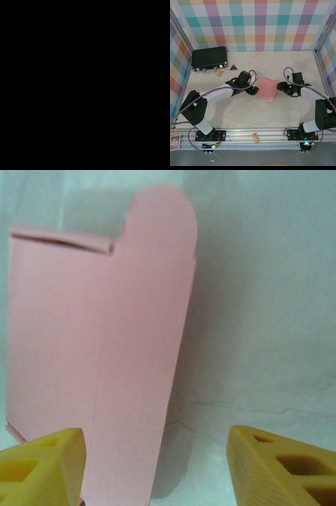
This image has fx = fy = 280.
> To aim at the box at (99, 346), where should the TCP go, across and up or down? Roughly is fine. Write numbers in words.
left one inch, up zero inches
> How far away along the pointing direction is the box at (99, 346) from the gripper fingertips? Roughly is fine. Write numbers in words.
two inches
